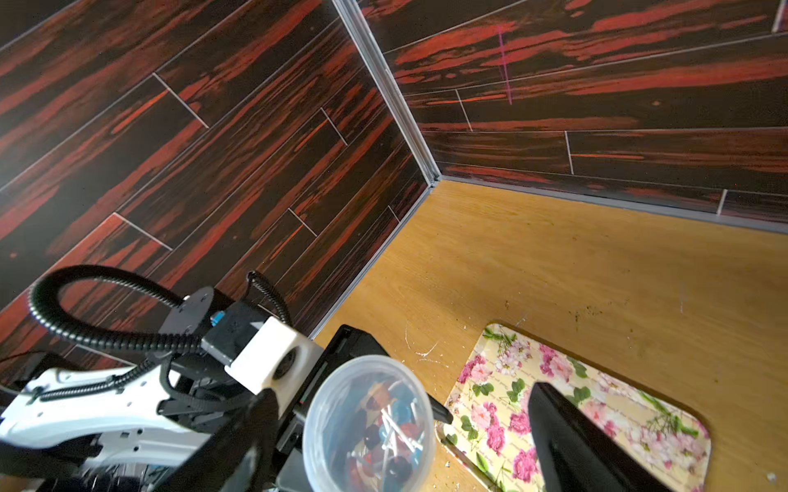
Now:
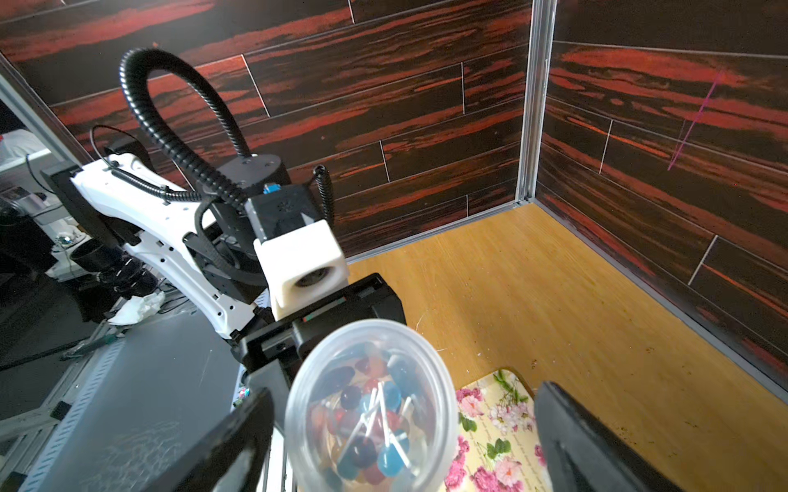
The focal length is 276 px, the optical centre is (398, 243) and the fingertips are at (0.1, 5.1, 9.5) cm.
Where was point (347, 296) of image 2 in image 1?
[327, 360]
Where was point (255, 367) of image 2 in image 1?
[278, 468]
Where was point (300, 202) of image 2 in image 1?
[245, 315]
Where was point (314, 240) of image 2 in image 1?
[271, 336]
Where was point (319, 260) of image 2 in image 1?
[282, 350]
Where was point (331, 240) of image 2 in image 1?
[284, 328]
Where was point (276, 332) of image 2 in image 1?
[283, 428]
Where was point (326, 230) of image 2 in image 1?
[276, 323]
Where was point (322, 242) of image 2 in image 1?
[277, 333]
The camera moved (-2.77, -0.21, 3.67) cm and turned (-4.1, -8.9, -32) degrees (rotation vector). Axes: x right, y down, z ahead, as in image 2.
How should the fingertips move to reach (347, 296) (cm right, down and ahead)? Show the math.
In image 1: (327, 360)
Lens distortion: small, but non-square pixels can throw off triangulation
Estimated depth ≈ 19.5 cm
Right of the camera ≈ -3.7 cm
Down from the camera ≈ 3.5 cm
From the fingertips = (right, down, depth) − fingertips = (-3.7, 3.5, 19.5) − (0.1, 5.1, 9.5) = (-3.8, -1.6, 10.0) cm
Between the fingers? no
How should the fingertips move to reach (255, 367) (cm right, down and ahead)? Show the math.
In image 1: (278, 468)
Lens distortion: small, but non-square pixels can throw off triangulation
Estimated depth ≈ 17.0 cm
Right of the camera ≈ -8.9 cm
Down from the camera ≈ 7.1 cm
From the fingertips = (right, down, depth) − fingertips = (-8.9, 7.1, 17.0) − (0.1, 5.1, 9.5) = (-9.0, 2.0, 7.5) cm
Between the fingers? no
